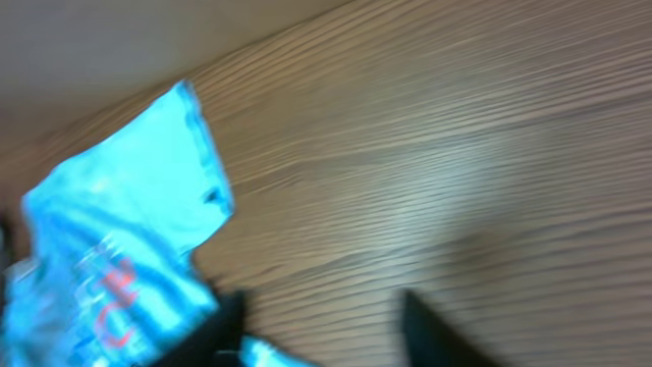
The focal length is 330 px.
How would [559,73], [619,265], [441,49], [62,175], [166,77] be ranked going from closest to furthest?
[619,265], [559,73], [441,49], [166,77], [62,175]

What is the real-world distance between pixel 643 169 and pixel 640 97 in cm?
5.5

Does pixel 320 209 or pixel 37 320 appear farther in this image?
pixel 37 320

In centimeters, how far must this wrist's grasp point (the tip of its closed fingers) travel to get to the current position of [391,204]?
22.6

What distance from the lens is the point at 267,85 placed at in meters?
0.373

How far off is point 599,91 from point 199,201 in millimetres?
402

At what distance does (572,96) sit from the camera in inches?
10.42

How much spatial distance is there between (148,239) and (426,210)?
0.342 m

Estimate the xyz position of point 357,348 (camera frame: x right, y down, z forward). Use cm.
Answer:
(3.2, 15.7, 31.2)

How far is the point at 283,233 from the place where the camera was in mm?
351

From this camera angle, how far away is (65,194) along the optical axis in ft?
1.561

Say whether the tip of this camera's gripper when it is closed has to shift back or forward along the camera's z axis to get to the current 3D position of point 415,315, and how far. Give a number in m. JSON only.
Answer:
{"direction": "back", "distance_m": 0.022}

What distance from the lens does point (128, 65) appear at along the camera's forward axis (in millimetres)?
378

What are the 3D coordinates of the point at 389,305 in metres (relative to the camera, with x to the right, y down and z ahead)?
(0.061, 0.113, 0.304)

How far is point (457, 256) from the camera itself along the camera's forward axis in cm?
28.6

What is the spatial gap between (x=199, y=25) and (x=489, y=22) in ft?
0.913

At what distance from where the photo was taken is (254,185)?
36.9 cm

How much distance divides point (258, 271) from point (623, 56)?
375mm

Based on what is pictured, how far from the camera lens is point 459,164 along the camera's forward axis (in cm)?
29.2

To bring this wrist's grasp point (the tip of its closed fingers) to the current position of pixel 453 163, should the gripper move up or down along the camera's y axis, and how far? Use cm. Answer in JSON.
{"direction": "up", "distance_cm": 5.1}

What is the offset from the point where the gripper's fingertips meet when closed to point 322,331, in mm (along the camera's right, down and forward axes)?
(0, 113, 231)

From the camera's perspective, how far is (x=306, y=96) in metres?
0.354

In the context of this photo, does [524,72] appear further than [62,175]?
No

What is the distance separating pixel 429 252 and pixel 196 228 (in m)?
0.265

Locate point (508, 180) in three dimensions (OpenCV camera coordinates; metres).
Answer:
(0.156, -0.001, 0.276)

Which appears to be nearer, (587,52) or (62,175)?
(587,52)

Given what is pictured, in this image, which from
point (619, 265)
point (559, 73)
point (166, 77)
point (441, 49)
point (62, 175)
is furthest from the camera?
point (62, 175)
